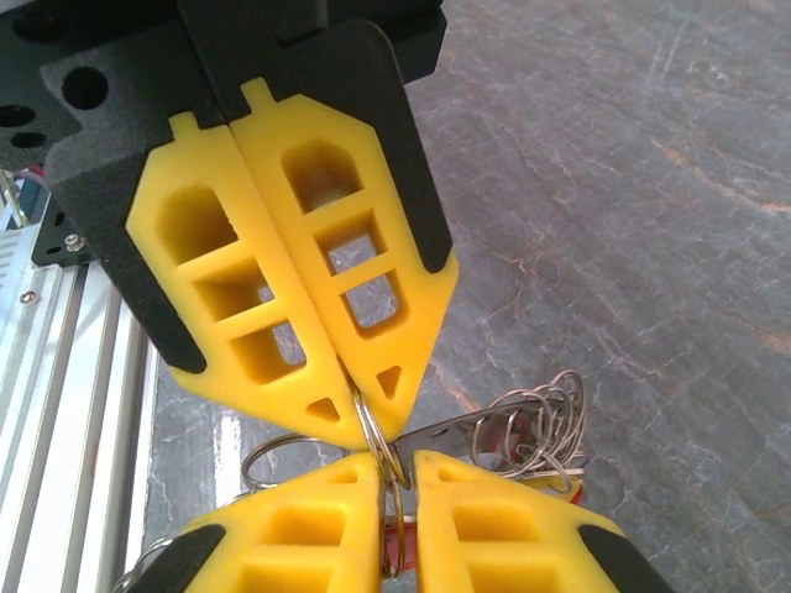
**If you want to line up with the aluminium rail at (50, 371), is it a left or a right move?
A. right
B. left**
B. left

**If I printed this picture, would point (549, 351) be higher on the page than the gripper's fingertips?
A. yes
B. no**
A. yes

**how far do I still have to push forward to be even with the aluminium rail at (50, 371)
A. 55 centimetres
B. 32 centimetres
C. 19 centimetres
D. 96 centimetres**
C. 19 centimetres

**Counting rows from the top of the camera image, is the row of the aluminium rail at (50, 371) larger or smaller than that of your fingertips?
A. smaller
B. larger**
A. smaller

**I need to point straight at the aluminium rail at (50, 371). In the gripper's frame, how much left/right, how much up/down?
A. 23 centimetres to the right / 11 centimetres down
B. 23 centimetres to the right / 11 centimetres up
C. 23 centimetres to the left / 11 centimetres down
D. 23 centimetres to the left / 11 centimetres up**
C. 23 centimetres to the left / 11 centimetres down

